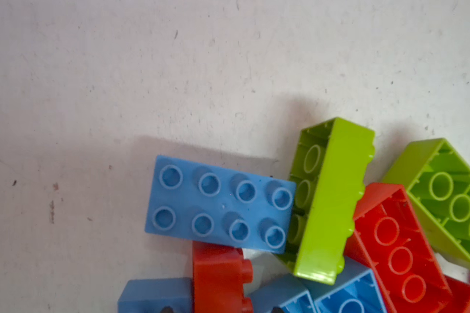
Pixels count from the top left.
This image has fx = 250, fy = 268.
Could you tell me the width of the blue brick at 210,203? 1.2 in.
distance from the blue brick at 210,203 to the lime green lego at 468,223? 5.2 in.
Depth reading at the lime green lego at 468,223? 4.9 in.
Find the distance between the blue brick at 210,203 and the camera. 4.2 in.
